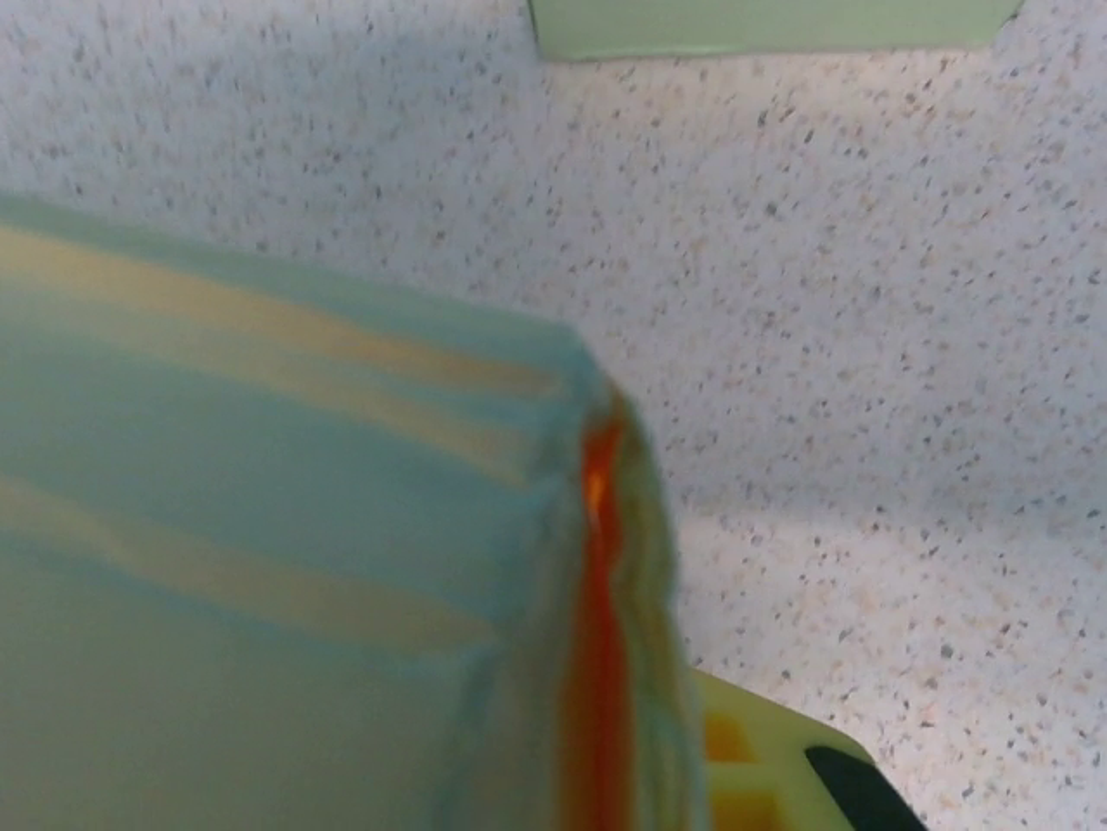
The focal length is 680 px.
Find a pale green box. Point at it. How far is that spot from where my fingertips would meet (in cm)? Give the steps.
Where the fingertips would meet: at (566, 674), depth ≈ 9.3 cm
Pale green box: at (578, 30), depth ≈ 21.8 cm
Ahead = object depth - fingertip depth = 21.8 - 9.3 = 12.5 cm
Right of the fingertips ≈ 0.6 cm
Down from the fingertips ≈ -16.2 cm
Straight-line distance = √(ahead² + right² + down²) = √(12.5² + 0.6² + (-16.2)²) = 20.5 cm
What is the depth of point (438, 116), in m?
0.234
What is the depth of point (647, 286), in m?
0.219
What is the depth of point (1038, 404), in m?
0.202
